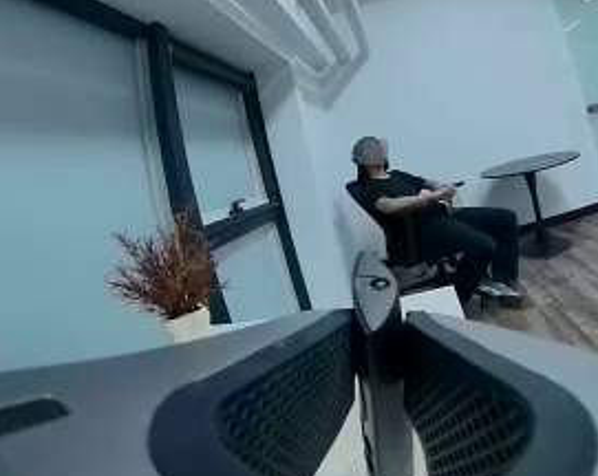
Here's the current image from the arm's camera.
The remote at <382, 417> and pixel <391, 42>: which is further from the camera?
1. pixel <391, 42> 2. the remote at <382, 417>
1
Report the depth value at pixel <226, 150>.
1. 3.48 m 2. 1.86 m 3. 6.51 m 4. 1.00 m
2
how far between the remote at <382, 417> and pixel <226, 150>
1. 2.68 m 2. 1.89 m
2
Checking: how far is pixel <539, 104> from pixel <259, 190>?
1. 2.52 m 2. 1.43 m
1
